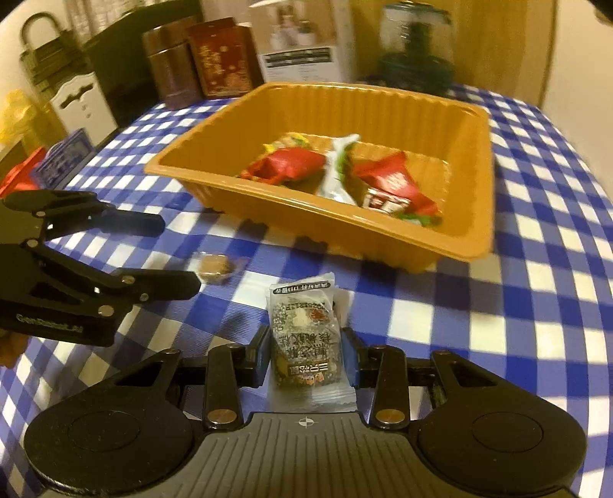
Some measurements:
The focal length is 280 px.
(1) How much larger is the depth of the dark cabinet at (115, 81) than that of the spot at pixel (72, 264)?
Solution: ~52.6 cm
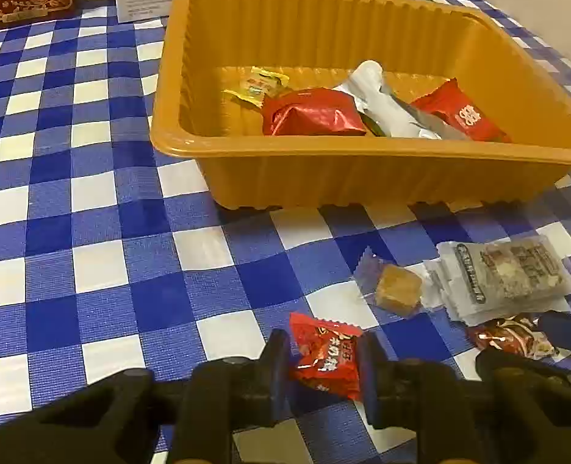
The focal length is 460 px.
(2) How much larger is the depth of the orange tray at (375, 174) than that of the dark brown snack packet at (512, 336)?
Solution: ~3.5 cm
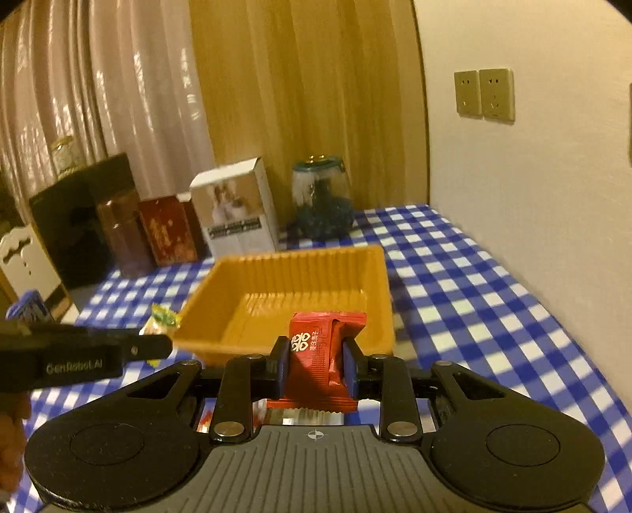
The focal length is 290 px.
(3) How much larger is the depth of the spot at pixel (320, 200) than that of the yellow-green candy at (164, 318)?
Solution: ~36.7 cm
